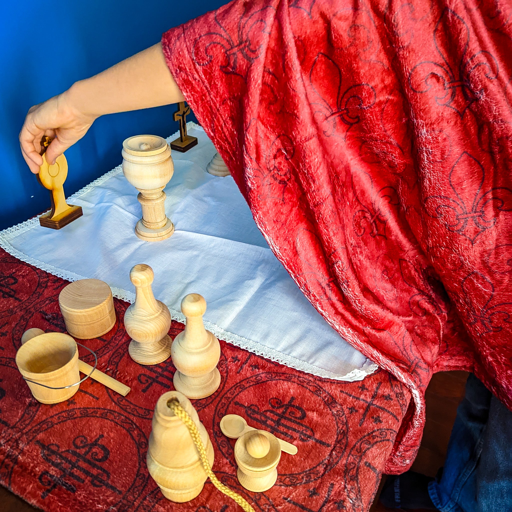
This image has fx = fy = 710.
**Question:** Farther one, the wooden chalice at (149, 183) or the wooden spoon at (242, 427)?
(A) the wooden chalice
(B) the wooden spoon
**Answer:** A

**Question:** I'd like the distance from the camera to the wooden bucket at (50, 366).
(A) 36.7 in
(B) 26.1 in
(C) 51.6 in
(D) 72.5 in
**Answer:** B

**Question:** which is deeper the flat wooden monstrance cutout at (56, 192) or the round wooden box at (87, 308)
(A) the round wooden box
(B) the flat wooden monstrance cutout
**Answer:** B

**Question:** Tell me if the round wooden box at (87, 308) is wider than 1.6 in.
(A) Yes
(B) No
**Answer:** A

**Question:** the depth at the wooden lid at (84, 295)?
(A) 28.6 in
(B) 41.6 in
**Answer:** A

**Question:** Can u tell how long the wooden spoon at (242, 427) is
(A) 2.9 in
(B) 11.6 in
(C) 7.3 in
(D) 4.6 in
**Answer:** A

